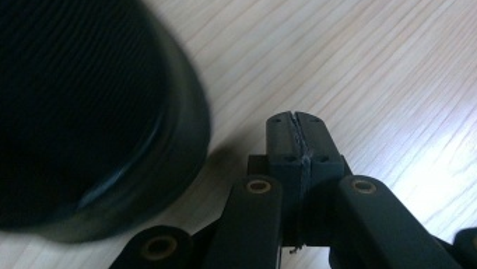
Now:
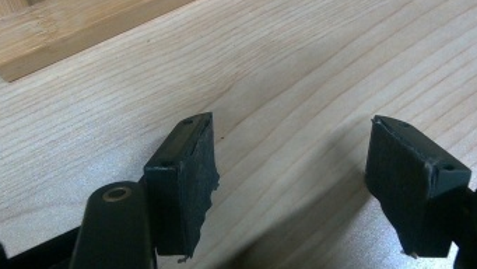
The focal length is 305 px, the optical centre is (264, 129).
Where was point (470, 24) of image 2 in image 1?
[276, 24]
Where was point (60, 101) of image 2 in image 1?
out of view
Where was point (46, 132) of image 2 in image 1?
out of view
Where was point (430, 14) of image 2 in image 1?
[238, 22]
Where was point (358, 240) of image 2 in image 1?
hidden
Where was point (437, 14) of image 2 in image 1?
[244, 21]
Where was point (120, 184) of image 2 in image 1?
on the gripper
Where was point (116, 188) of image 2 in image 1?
on the gripper
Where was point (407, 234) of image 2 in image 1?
on the gripper
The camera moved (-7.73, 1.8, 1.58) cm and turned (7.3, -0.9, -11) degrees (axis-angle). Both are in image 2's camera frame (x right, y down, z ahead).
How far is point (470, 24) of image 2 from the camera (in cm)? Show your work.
Match in image 1: (276, 24)
Lens distortion: small
Without the rotation = (276, 24) rotated by (-7.3, 0.9, 11) degrees = (296, 70)
Disparity in x = 296 - 470 = -174 px
Pixels from centre = 296 - 264 = 32 px
Depth = (focal length * move right - pixels from centre * move ahead) / disparity = (305 * (-7.73) - 32 * 1.58) / (-174) = (-2357.65 - 50.56) / (-174) = -2408.21 / (-174) = 13.8 cm
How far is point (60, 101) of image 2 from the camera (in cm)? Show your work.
Match in image 1: out of view, so can't triangulate
Depth by eye ≈ 11.6 cm
